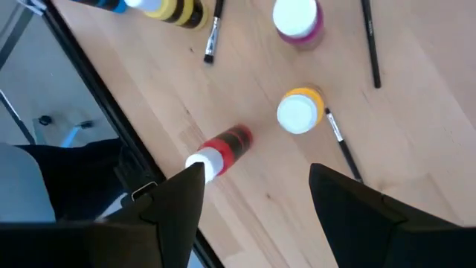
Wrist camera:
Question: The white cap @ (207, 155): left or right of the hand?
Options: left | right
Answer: left

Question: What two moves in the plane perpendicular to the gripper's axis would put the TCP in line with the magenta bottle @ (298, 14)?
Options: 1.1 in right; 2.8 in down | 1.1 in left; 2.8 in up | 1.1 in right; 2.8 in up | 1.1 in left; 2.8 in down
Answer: 1.1 in right; 2.8 in up

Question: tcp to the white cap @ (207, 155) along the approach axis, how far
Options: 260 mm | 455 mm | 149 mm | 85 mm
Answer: 85 mm

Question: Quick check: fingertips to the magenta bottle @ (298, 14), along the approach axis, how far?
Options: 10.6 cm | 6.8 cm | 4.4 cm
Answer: 6.8 cm

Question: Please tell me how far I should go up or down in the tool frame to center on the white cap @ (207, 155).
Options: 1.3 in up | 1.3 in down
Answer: 1.3 in down

